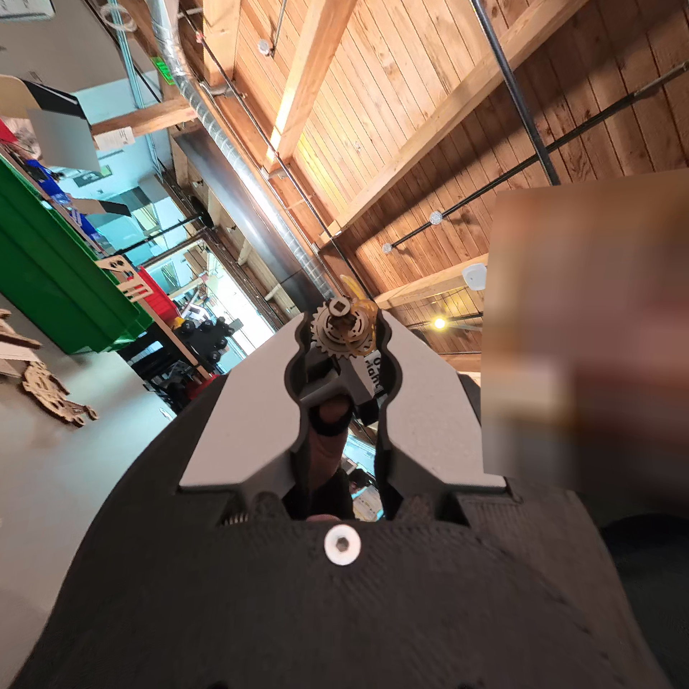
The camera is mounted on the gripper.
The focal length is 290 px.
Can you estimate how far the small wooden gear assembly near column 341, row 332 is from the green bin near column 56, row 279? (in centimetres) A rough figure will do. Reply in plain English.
The estimated distance from the small wooden gear assembly near column 341, row 332 to the green bin near column 56, row 279 is 45 centimetres.
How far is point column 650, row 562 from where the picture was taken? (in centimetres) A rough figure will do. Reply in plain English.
Relative to the camera, point column 650, row 562 sits at a depth of 21 centimetres.
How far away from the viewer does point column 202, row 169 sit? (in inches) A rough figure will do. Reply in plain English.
In camera coordinates, point column 202, row 169 has a depth of 165 inches.
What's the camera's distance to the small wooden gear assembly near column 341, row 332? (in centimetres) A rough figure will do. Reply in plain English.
Looking through the camera, the small wooden gear assembly near column 341, row 332 is about 14 centimetres away.
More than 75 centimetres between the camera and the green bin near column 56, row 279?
No.
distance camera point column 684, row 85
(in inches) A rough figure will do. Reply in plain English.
Looking through the camera, point column 684, row 85 is about 60 inches away.
